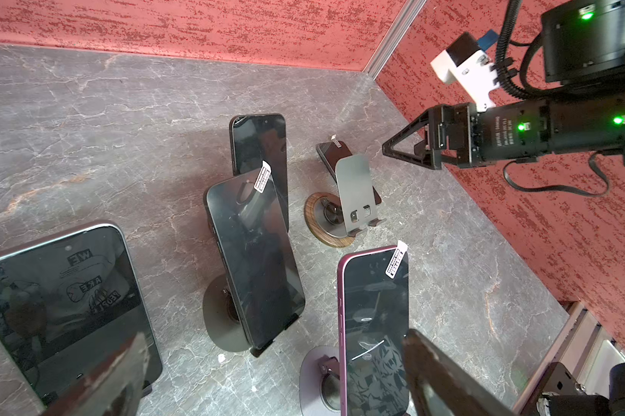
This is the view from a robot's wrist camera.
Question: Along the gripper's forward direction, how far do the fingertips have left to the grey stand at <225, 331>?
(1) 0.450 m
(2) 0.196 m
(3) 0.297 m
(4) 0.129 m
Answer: (4)

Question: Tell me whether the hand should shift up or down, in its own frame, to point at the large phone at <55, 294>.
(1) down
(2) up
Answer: (1)

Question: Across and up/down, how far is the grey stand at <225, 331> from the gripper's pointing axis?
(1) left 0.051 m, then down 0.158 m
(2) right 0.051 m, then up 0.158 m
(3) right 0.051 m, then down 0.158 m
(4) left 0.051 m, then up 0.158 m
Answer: (1)

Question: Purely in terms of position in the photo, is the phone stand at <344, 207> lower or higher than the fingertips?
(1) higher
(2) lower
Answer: (1)

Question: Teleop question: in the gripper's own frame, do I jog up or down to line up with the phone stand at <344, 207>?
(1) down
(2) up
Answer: (1)

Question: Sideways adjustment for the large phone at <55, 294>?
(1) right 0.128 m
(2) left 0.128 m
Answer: (2)

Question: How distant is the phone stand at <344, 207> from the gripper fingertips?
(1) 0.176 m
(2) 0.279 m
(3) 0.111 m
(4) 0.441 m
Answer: (2)

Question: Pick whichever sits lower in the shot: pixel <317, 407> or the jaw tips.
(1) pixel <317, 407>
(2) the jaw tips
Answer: (1)

